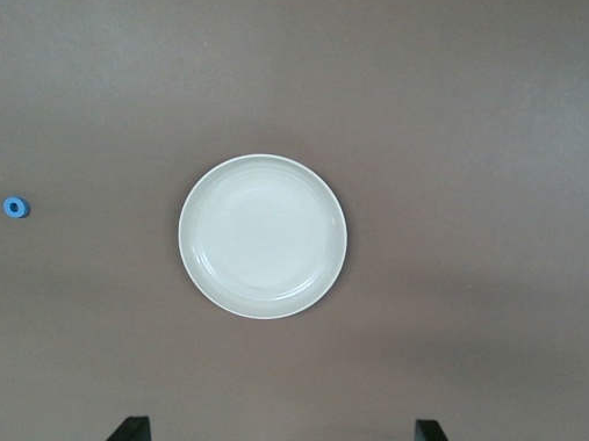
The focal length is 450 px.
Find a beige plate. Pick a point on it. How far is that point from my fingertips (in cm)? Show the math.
Where the fingertips would meet: at (287, 429), depth ~ 16.4 cm
Beige plate: at (263, 237), depth ~ 55.1 cm
Forward = object depth - fingertip depth = 55.1 - 16.4 = 38.7 cm
Right of the fingertips ~ -5.5 cm
Down from the fingertips ~ -9.5 cm
Total distance = sqrt(forward**2 + right**2 + down**2) = sqrt(38.7**2 + (-5.5)**2 + (-9.5)**2) = 40.2 cm
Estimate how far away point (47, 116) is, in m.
0.52
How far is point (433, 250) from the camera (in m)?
0.56
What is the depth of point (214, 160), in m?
0.53
